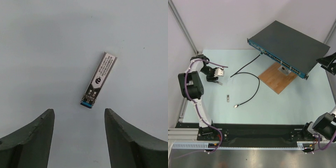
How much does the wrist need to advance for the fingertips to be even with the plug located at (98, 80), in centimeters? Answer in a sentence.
The fingertips would draw even with the plug located at (98, 80) after a forward move of 3.2 centimetres.
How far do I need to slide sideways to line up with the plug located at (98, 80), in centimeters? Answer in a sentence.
Relative to the jaws, the side-to-side position of the plug located at (98, 80) is 1.9 centimetres to the right.
